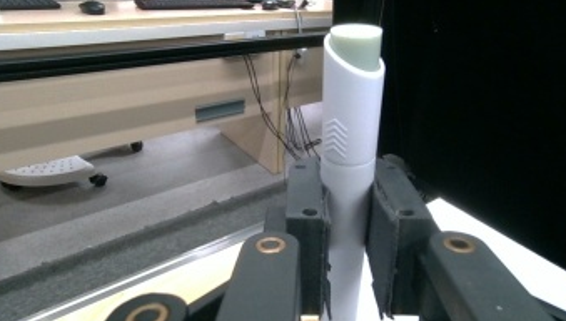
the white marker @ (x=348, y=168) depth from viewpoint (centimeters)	9
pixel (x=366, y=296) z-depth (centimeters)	37
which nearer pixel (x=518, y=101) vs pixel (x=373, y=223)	pixel (x=373, y=223)
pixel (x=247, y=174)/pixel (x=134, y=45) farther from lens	pixel (x=247, y=174)
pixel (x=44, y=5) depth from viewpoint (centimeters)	122
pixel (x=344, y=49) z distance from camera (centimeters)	8
